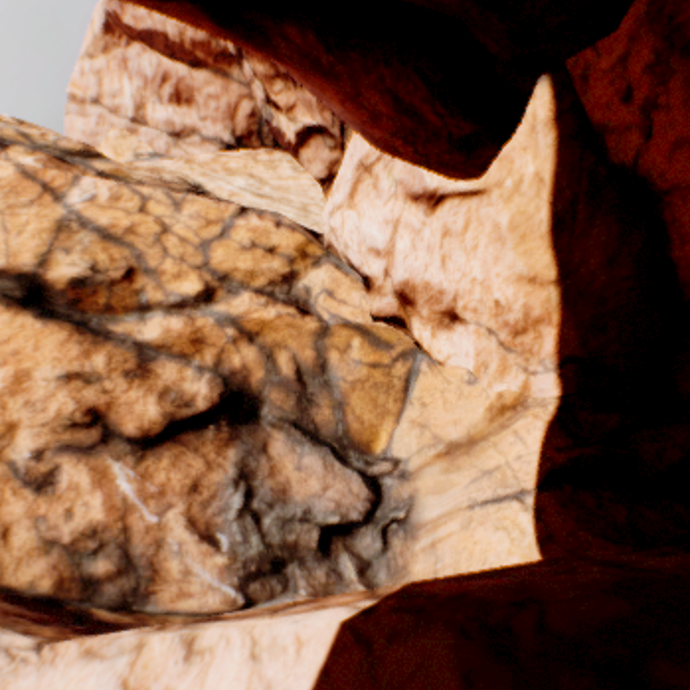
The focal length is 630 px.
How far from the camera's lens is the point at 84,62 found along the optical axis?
36.6 meters

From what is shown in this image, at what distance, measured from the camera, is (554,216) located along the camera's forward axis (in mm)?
13620

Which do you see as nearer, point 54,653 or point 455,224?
point 54,653

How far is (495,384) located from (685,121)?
6.58 meters

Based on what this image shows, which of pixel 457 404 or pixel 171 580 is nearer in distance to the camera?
pixel 171 580

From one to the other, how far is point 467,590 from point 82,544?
9.52 m

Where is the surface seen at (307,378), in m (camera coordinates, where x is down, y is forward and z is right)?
(0.86, 15.86, -0.88)

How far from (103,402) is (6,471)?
2264 millimetres

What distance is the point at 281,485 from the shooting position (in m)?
14.5

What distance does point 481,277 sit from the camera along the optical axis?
14283 mm

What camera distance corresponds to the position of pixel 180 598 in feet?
40.5

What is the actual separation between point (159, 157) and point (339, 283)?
2200cm

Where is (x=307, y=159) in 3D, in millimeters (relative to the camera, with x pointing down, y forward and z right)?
(-6189, 21712, -1169)

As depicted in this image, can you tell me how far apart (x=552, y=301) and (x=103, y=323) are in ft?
33.5

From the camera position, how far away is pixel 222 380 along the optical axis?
15396 mm

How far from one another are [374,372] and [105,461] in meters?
6.57

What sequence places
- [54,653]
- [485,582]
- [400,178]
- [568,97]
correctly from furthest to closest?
1. [400,178]
2. [568,97]
3. [54,653]
4. [485,582]

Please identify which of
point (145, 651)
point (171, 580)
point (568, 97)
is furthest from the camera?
point (568, 97)

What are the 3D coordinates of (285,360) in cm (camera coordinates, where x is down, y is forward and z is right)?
(42, 1581, -141)

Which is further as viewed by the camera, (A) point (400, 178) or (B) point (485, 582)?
(A) point (400, 178)

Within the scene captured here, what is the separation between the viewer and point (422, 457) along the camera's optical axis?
14846mm

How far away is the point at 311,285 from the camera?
17.1 metres

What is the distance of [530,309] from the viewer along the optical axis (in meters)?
13.9
